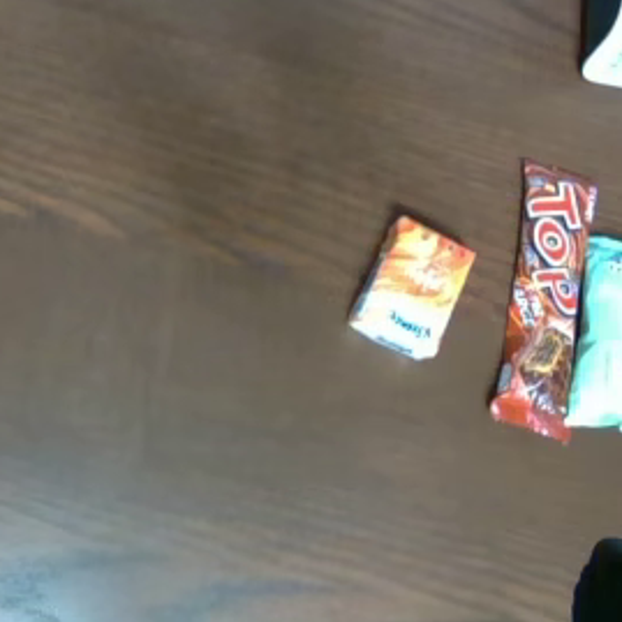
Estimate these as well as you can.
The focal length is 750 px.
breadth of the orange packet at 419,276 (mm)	53
